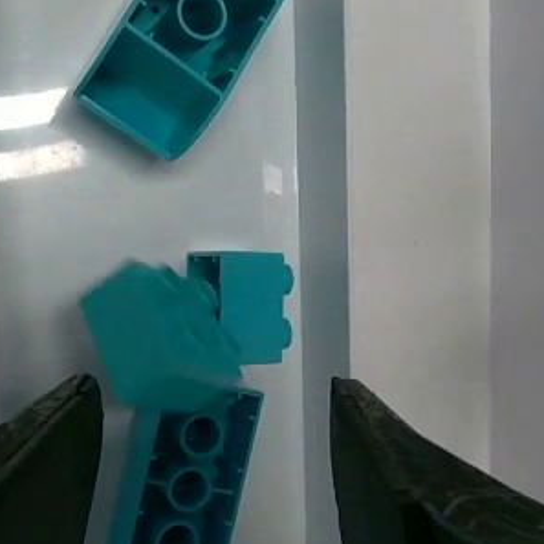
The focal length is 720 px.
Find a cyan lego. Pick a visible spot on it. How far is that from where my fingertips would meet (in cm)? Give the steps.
Where the fingertips would meet: pixel (213, 393), depth ~ 14.9 cm
Cyan lego: pixel (169, 66), depth ~ 17.9 cm
Forward = object depth - fingertip depth = 17.9 - 14.9 = 3.0 cm
Right of the fingertips ~ -1.2 cm
Down from the fingertips ~ -7.8 cm
Total distance = sqrt(forward**2 + right**2 + down**2) = sqrt(3.0**2 + (-1.2)**2 + (-7.8)**2) = 8.4 cm
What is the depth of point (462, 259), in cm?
26.5
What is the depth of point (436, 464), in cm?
9.5
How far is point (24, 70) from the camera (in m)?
0.204
